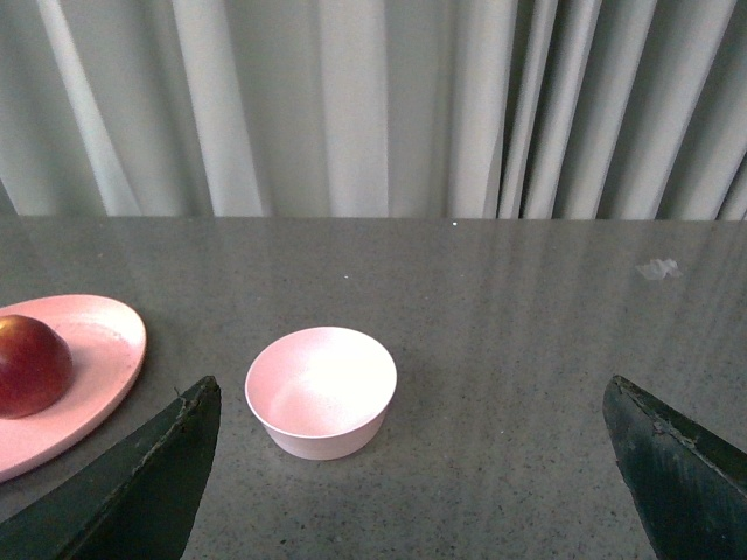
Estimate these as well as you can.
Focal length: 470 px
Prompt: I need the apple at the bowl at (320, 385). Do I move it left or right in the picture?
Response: right

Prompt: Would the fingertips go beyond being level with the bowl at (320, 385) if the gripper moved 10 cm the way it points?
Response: No

